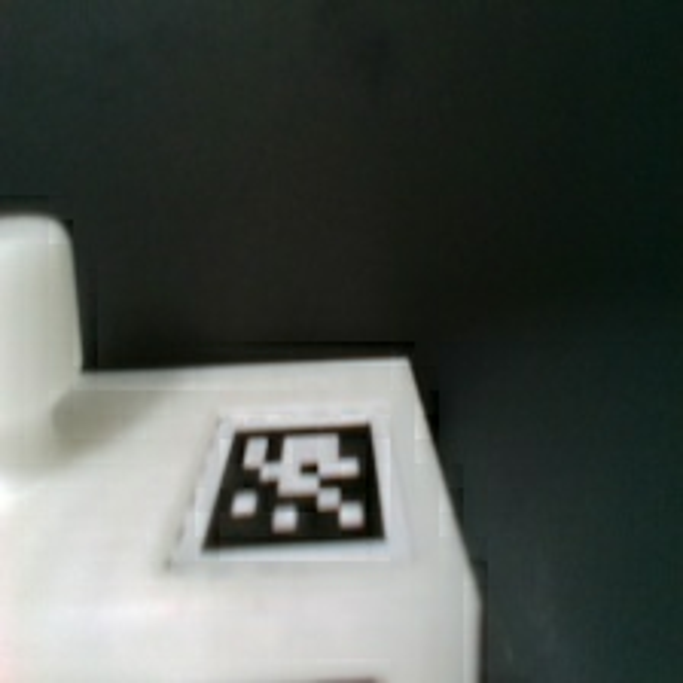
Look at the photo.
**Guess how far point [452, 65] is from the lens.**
About 0.084 m.

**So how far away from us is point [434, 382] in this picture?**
Its depth is about 0.092 m.

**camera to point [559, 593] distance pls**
The camera is 0.101 m from point [559, 593].

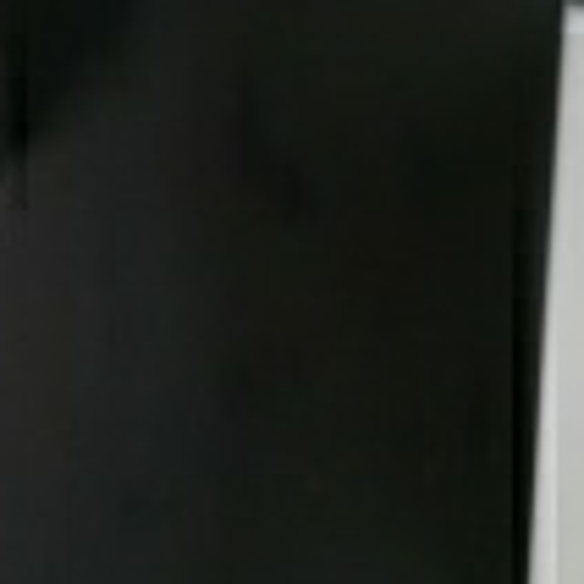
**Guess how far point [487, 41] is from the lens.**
About 0.202 m.

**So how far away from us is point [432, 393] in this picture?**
Its depth is about 0.215 m.

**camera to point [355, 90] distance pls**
The camera is 0.200 m from point [355, 90].

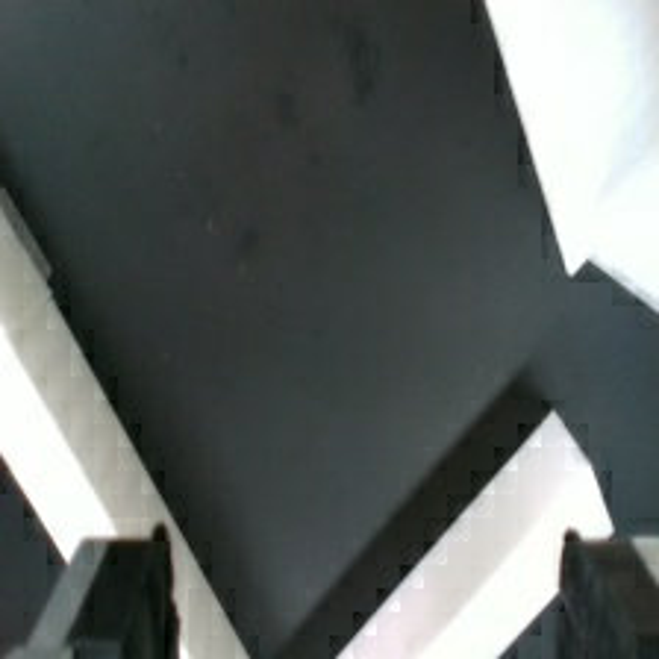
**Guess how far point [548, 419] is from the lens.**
About 0.206 m.

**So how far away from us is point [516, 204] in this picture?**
Its depth is about 0.191 m.

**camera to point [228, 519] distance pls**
The camera is 0.209 m from point [228, 519].

